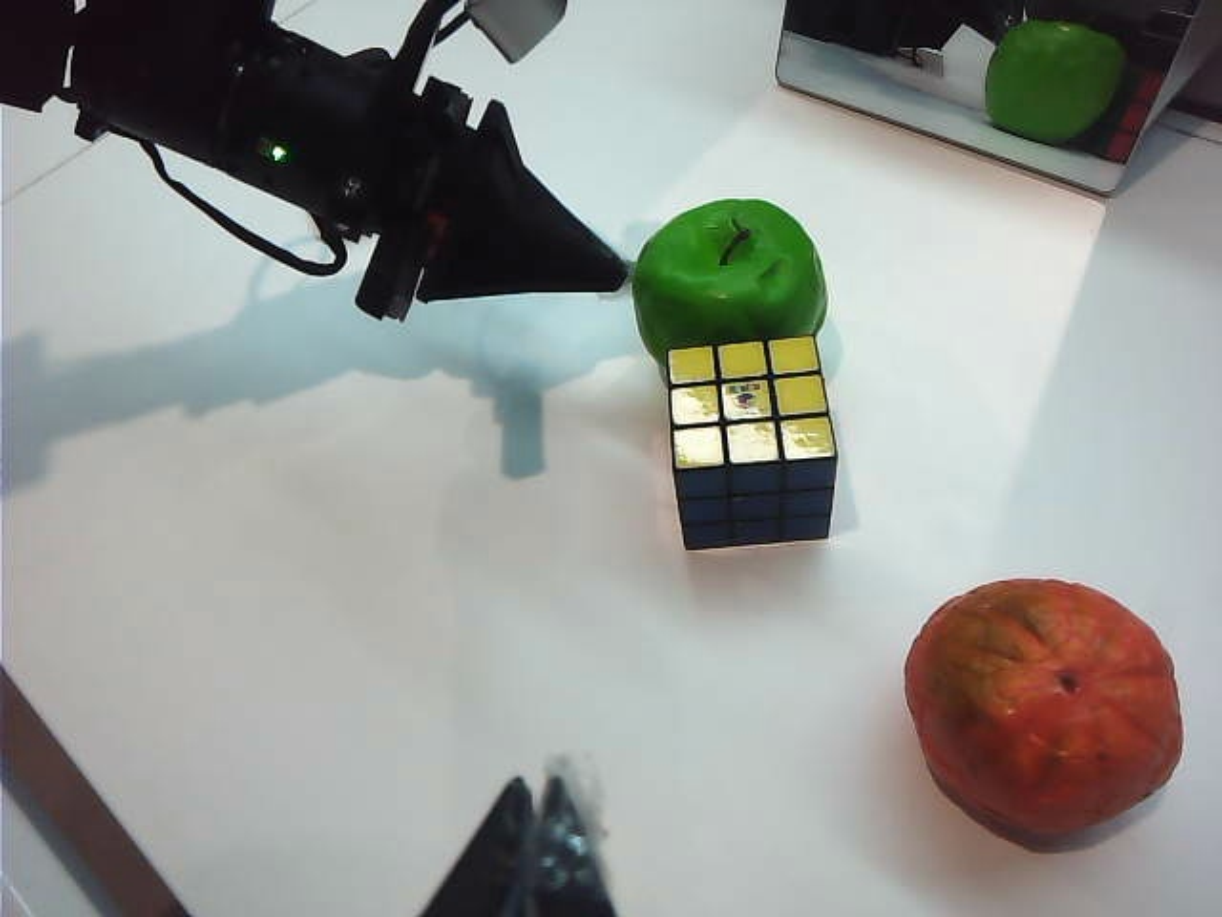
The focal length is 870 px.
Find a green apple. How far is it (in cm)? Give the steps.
Pixel: (1054, 71)
Edge pixels: (989, 65), (1111, 95)
Span in the image = √((1111 − 989)² + (95 − 65)²) = 126 px
True span ≈ 5.8 cm
Distance = focal length × true span ÷ span in the image = 870 × 5.8 ÷ 126 = 40.0 cm
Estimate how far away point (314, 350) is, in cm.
44.1
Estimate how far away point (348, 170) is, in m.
0.309
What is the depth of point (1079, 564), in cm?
32.6
